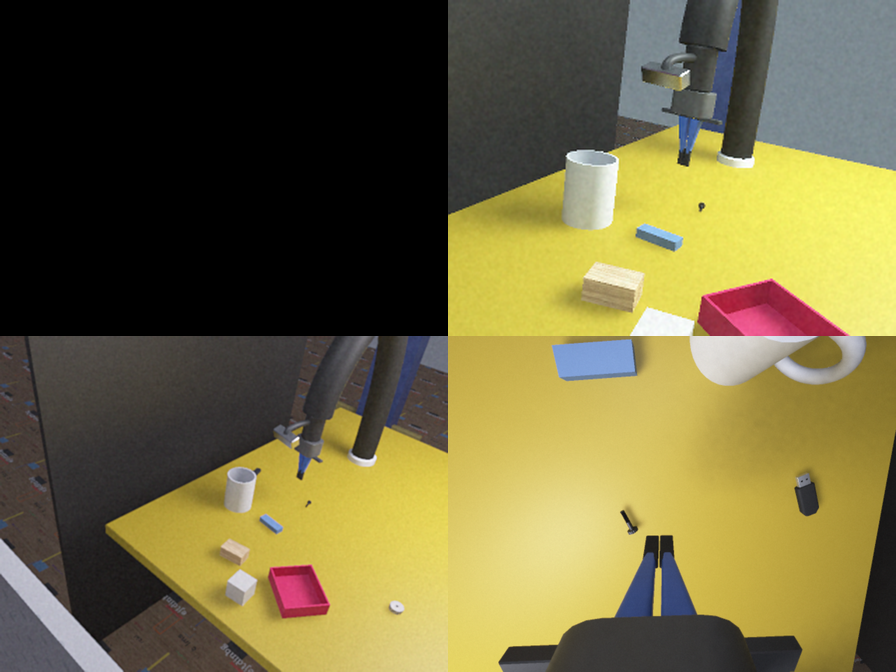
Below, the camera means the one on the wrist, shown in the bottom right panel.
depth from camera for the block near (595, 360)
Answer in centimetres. 16.3 cm from the camera.
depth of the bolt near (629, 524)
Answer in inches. The bolt near (629, 524) sits about 8.6 in away.
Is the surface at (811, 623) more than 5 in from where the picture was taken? Yes.
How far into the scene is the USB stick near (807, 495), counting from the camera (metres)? The camera is 0.213 m from the USB stick near (807, 495).
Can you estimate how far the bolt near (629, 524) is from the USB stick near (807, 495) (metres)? Looks like 0.193 m.
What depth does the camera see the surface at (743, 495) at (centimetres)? 22.0 cm.
